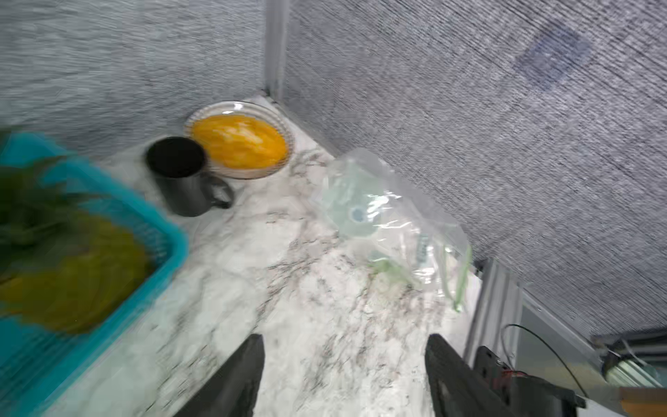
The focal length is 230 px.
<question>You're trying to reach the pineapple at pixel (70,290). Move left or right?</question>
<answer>Left.</answer>
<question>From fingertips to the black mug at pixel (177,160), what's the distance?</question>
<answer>38.3 cm.</answer>
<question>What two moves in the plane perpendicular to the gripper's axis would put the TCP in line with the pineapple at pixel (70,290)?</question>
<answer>25.2 cm left and 7.0 cm down.</answer>
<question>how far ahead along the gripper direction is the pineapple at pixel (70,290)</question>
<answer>10.0 cm.</answer>
